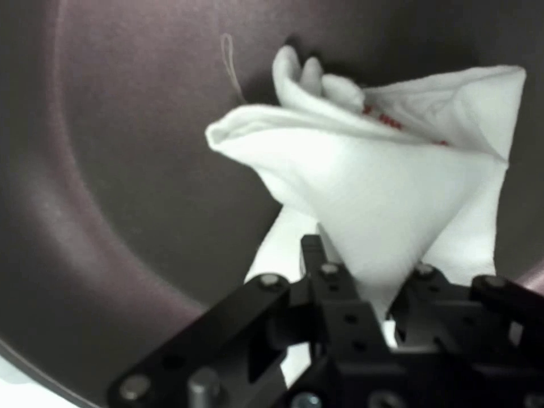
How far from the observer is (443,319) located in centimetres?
10.1

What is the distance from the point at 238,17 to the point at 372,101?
58mm

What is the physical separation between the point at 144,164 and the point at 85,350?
8.8cm

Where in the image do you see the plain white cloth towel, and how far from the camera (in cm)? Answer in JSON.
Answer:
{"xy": [374, 181], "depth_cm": 13.8}

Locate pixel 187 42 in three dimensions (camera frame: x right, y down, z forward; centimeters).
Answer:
(-3.2, -6.1, 15.8)

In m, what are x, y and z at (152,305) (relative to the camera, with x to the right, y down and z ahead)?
(-0.061, 0.052, 0.214)

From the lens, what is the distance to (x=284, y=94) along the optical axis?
150mm

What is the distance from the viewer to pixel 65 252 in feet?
0.62

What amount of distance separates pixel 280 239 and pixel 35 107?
112 millimetres

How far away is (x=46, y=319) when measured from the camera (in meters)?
0.18

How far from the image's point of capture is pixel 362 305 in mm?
101

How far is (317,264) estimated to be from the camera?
0.13 m

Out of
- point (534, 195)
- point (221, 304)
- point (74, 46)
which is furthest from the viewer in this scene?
point (534, 195)

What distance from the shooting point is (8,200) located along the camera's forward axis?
16.7 centimetres

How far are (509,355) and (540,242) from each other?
132 mm

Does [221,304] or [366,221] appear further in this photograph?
[366,221]

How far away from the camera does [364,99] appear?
0.16 m

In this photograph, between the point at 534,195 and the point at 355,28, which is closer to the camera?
the point at 355,28
